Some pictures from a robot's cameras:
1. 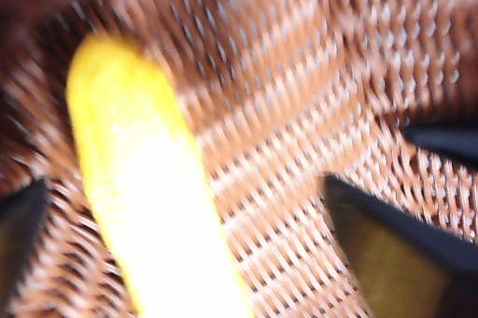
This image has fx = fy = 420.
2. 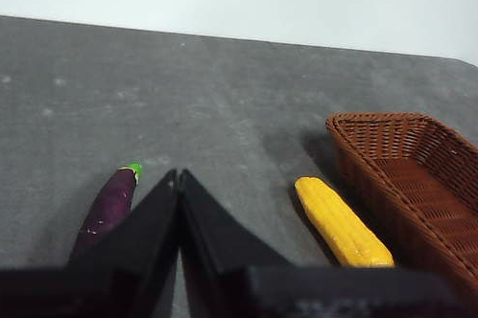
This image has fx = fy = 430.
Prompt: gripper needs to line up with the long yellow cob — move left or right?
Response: right

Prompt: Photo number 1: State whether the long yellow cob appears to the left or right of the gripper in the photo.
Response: left

